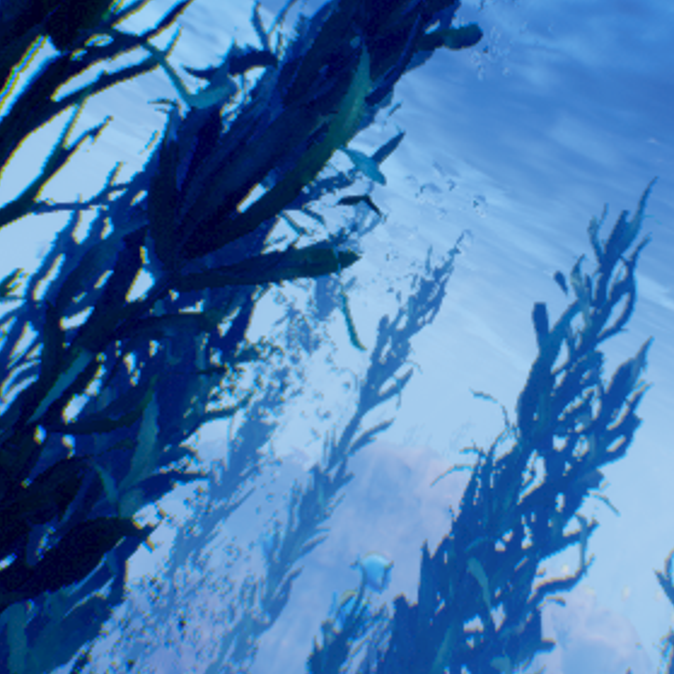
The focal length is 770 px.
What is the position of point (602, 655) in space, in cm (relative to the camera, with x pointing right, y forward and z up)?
(692, 2051, -800)

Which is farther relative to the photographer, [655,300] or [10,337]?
[655,300]

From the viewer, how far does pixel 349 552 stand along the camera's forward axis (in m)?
19.4

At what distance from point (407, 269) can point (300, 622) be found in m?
23.5

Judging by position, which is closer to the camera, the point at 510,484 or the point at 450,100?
the point at 510,484

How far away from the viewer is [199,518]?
10.8m

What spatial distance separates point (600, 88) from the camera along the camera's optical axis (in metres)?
12.7

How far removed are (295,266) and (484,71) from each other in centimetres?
1267

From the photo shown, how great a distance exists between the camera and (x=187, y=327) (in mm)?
3199

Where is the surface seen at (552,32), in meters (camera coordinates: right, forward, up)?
(3.55, 11.80, 5.03)

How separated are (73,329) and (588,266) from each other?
67.0 ft

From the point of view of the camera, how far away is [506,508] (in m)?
7.41

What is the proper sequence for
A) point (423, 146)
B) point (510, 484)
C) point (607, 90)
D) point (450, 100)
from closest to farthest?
point (510, 484) < point (607, 90) < point (450, 100) < point (423, 146)

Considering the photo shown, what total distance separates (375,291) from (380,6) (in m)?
51.2

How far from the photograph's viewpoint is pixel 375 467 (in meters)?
20.0

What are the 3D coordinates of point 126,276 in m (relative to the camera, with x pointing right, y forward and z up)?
(-0.84, 3.38, 0.28)

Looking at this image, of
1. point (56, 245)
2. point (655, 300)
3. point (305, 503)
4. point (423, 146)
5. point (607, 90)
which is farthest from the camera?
point (655, 300)

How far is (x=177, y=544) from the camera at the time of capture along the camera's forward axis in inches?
410

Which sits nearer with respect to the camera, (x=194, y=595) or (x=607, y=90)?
(x=607, y=90)

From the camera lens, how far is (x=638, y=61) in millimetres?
11253

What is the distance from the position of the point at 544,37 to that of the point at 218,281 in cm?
1086

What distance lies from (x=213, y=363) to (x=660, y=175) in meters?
12.6

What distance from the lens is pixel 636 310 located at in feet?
82.2
